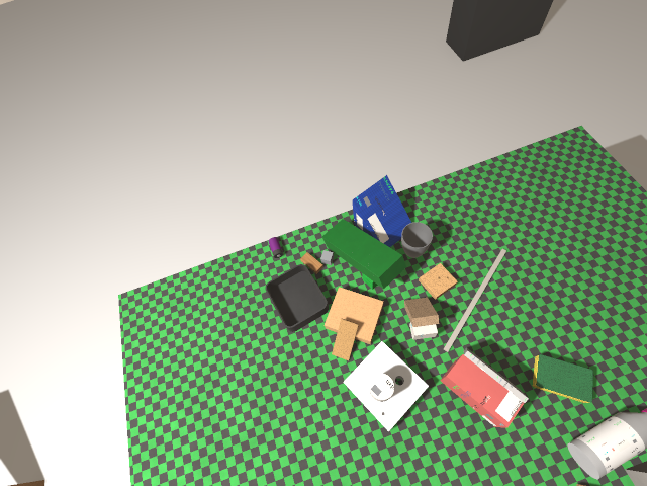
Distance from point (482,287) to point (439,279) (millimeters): 100
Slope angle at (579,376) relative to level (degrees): 0
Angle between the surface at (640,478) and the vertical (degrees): 0
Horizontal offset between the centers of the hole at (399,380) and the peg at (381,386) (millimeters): 41
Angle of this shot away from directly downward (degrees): 28
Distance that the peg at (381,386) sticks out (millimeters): 55
